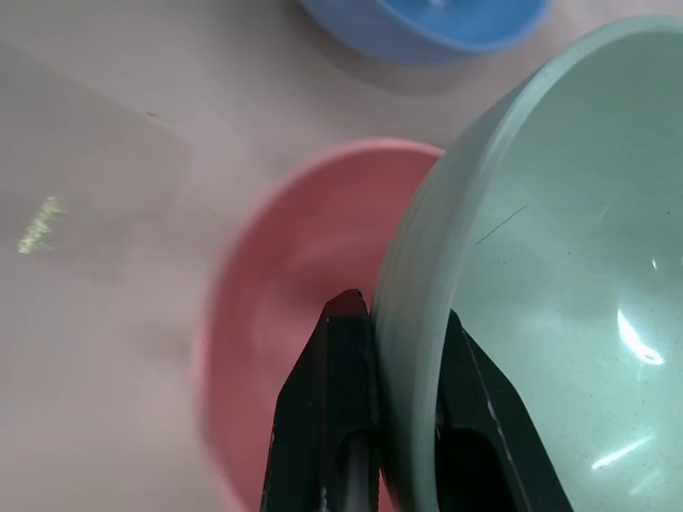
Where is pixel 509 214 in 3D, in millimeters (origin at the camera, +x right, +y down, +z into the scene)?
(50, -12, 121)

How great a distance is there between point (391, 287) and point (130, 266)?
117 mm

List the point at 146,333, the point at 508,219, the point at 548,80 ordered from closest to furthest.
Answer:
the point at 548,80 < the point at 508,219 < the point at 146,333

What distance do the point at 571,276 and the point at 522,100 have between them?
3.67 inches

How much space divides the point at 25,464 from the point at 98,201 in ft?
0.298

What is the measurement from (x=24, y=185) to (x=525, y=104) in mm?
156

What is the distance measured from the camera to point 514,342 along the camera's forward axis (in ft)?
0.429

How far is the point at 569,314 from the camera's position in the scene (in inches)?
5.35

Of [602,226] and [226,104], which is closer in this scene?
[602,226]

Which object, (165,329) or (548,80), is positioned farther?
(165,329)

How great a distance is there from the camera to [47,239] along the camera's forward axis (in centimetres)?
14.3

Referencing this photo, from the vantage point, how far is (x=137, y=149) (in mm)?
157

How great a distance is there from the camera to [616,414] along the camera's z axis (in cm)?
13.8

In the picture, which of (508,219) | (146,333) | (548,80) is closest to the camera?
(548,80)

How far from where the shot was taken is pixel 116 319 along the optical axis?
0.494 feet

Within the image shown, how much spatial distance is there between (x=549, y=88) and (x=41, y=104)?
6.31 inches

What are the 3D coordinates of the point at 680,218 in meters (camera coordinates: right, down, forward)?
(0.106, -0.012, 0.127)

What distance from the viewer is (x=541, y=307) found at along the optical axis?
0.435 ft

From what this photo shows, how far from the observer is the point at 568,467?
131 mm

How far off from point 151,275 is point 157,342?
25 mm

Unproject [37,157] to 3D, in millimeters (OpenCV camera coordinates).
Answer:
(-103, -34, 143)

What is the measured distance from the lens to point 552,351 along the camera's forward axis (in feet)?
0.444

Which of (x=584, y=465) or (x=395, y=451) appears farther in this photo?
(x=584, y=465)
